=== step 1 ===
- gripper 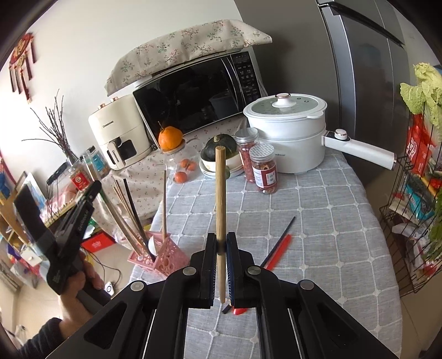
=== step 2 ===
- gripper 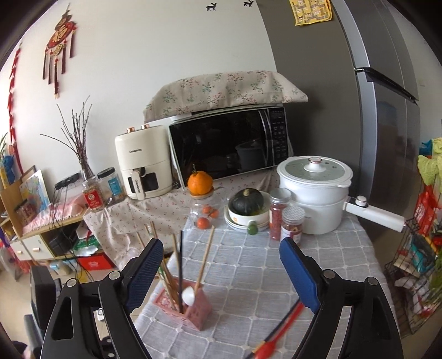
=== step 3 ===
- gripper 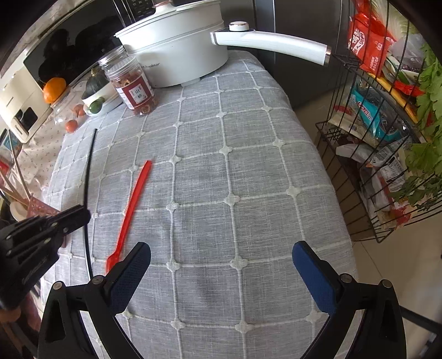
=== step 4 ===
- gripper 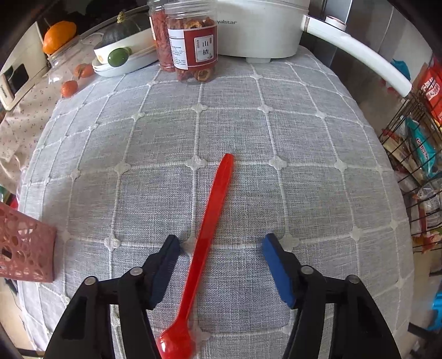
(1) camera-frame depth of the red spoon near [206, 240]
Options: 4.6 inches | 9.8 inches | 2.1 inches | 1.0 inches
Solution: 4.6 inches
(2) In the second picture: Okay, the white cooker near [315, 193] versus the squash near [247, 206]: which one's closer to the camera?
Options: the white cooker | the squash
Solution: the white cooker
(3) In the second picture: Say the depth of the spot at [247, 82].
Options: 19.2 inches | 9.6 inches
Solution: 19.2 inches
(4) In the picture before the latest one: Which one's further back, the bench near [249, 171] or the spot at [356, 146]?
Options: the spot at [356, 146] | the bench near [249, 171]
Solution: the spot at [356, 146]
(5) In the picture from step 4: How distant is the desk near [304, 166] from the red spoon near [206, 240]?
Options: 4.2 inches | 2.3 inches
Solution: 4.2 inches
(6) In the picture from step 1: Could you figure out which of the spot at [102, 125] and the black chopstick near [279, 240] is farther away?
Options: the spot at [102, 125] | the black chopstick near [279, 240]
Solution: the spot at [102, 125]
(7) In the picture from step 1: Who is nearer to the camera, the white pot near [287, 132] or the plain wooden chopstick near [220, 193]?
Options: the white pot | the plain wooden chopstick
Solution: the plain wooden chopstick
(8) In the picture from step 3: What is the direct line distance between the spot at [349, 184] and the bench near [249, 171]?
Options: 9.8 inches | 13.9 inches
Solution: 9.8 inches
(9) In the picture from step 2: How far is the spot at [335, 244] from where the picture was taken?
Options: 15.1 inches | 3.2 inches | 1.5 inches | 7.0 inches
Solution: 15.1 inches
